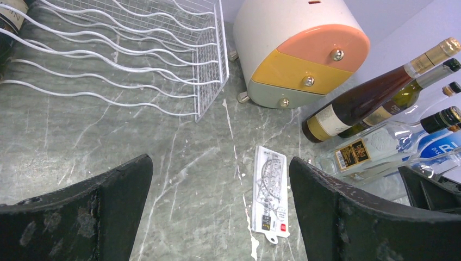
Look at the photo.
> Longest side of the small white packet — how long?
Somewhere around 0.185 m.
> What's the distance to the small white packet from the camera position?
Approximately 0.445 m.
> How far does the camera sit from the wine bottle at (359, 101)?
The depth is 0.487 m.
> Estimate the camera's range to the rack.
0.534 m, roughly.
